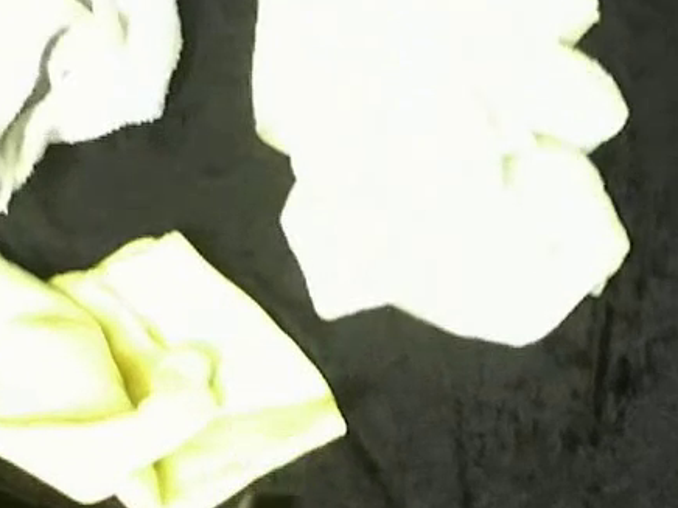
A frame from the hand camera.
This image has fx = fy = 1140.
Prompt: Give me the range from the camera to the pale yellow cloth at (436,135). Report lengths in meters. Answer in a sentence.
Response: The pale yellow cloth at (436,135) sits about 0.481 m away.

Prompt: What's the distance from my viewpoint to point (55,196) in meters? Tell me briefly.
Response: Roughly 0.569 m.

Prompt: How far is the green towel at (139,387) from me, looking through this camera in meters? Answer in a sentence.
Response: It's roughly 0.559 m from the lens.

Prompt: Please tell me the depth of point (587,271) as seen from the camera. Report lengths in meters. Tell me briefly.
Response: Approximately 0.533 m.

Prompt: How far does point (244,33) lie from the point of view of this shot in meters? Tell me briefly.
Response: Looks like 0.529 m.

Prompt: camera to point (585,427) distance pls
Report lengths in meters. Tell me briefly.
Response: Close to 0.584 m.

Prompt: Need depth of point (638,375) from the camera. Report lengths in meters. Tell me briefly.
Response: Maybe 0.570 m.

